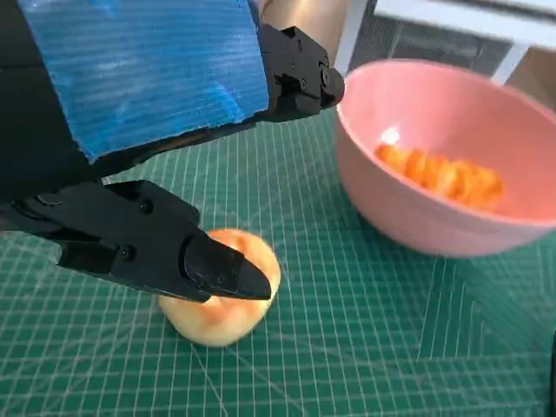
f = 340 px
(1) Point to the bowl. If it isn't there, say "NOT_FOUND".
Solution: (434, 218)
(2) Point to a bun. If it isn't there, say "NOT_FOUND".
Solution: (218, 307)
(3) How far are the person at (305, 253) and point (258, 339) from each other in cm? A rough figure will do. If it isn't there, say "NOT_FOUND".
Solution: NOT_FOUND
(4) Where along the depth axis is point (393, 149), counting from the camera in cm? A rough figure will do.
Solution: 27 cm
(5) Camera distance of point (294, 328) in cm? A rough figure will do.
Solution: 23 cm
